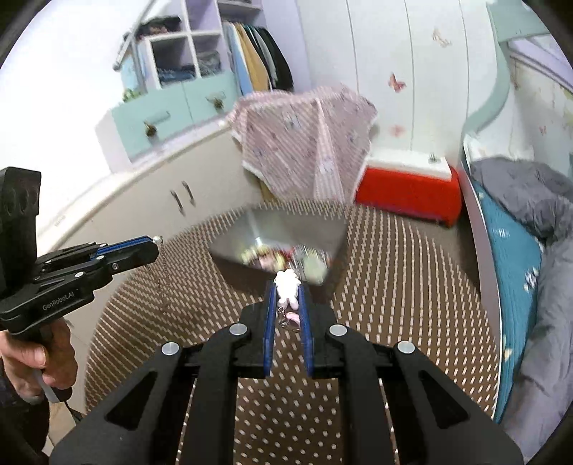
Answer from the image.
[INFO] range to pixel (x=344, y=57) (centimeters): 111.7
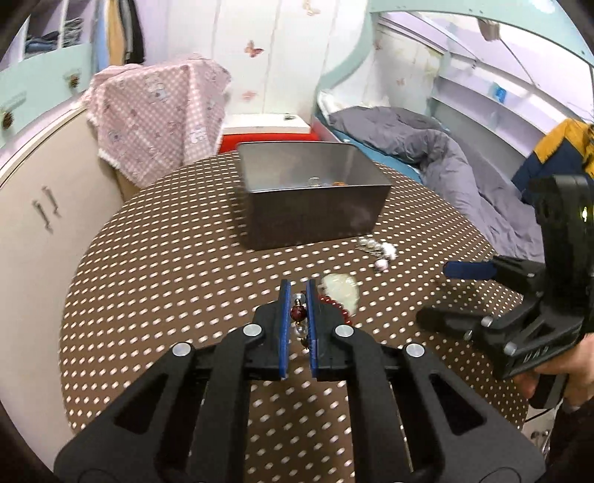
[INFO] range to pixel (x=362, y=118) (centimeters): 130.5
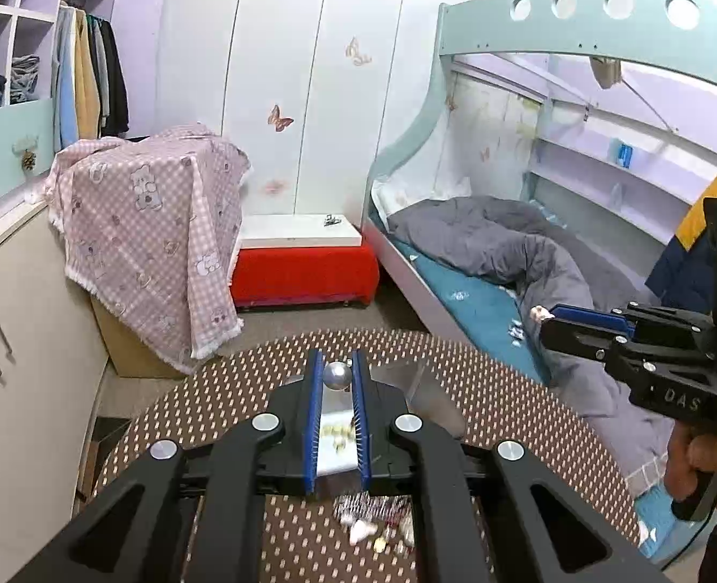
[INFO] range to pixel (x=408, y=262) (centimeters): 135.3
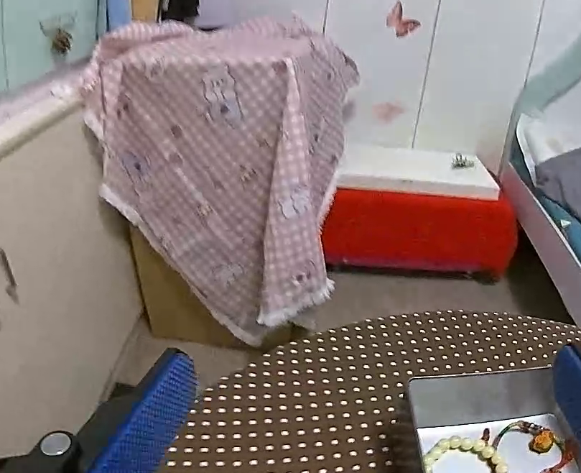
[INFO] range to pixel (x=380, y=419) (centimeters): 31.8
